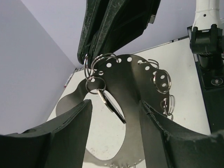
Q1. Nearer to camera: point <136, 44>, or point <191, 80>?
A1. point <191, 80>

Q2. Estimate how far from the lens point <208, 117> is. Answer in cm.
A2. 38.6

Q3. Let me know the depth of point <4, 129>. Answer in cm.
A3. 64.6

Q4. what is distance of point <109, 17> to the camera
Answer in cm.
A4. 11.9

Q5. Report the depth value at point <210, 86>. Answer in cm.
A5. 43.9

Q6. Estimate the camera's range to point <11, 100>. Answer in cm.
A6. 68.7

